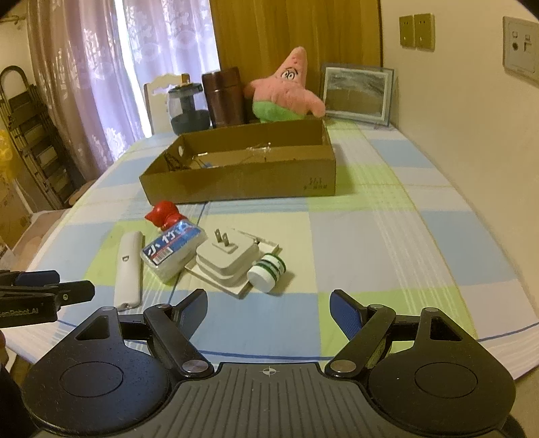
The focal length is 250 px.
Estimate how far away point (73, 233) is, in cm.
40.7
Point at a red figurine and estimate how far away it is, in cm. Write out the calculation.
Pixel: (163, 214)
Edges: (155, 226), (177, 206)
Span in the image = sqrt((177 - 155)**2 + (226 - 206)**2) = 30 px
Actual span ~ 4.5 cm
Depth = focal length * actual span / span in the image = 250 * 4.5 / 30 = 37.5 cm
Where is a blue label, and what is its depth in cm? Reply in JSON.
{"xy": [173, 249], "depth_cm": 29.8}
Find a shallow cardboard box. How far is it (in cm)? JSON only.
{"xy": [242, 182], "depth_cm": 38.9}
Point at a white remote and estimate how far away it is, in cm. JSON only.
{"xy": [127, 268], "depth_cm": 30.6}
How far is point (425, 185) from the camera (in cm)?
39.0
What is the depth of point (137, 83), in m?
1.33
